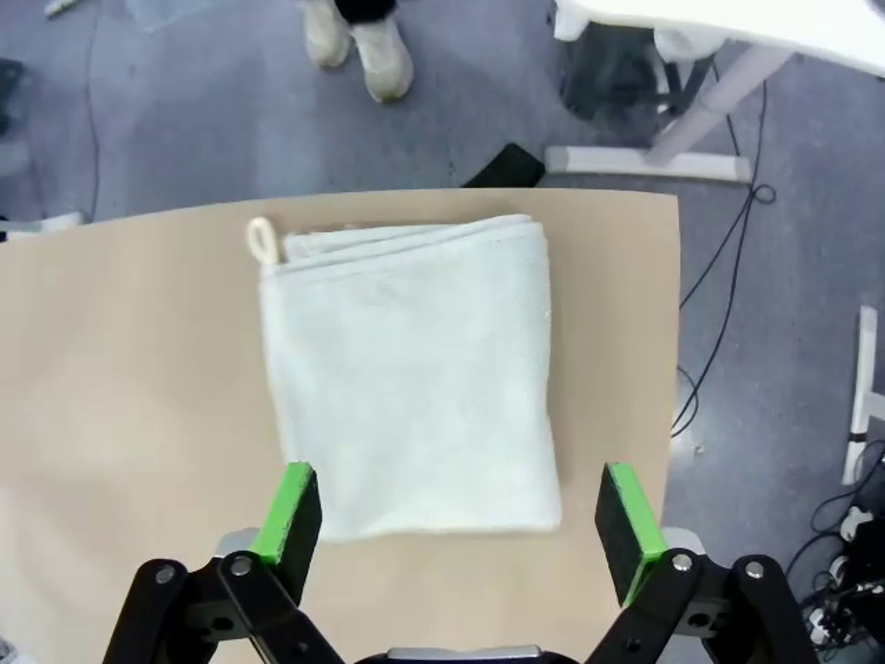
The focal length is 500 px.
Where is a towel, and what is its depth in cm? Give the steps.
Location: (407, 332)
Opposite edges: (397, 227), (412, 529)
Apparent size = sqrt((412 - 397)^2 + (529 - 227)^2) = 302 px
Actual size ≈ 18.4 cm
Depth = focal length * actual size / apparent size = 500 * 18.4 / 302 = 30.5 cm
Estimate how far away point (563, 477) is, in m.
0.308
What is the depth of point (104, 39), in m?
1.271
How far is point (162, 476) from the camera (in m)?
0.353
